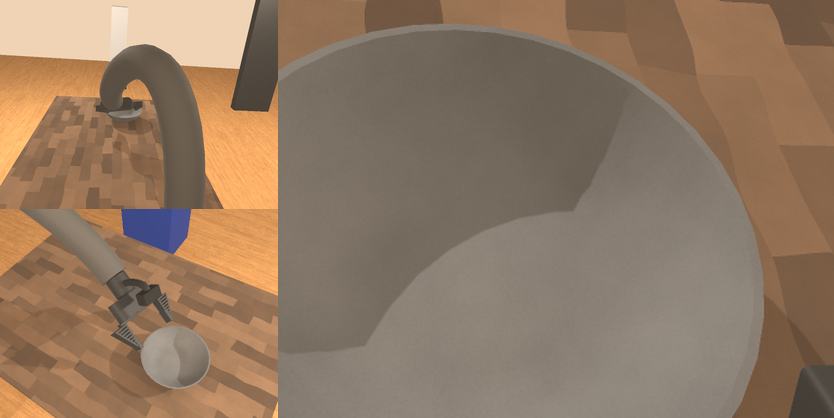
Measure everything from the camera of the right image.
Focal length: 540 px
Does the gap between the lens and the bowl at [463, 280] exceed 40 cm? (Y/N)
N
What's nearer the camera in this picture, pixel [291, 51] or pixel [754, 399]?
Should be pixel [754, 399].
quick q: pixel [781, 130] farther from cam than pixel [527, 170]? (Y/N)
Y
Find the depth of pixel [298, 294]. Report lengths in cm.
Pixel [298, 294] sits about 14.1 cm away.
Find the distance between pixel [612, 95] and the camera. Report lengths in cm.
About 18.0 cm from the camera.
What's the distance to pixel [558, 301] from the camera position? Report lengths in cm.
Looks like 16.4 cm.
